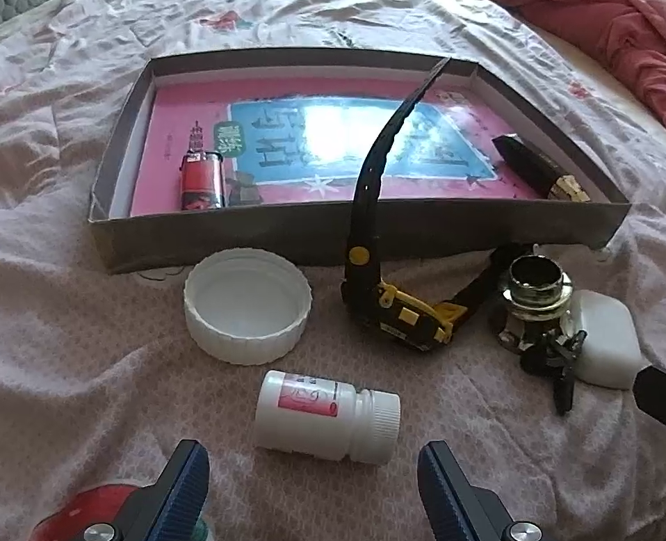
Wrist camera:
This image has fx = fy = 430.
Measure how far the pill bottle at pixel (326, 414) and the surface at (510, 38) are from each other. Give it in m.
roughly 0.727 meters
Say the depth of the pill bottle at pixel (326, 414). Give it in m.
roughly 0.130 meters
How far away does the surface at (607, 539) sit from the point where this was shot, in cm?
roughly 13.6 centimeters
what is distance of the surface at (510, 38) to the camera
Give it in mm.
roughly 613 millimeters
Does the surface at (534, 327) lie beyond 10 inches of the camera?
no
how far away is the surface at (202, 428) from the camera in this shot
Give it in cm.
roughly 14.1 centimeters
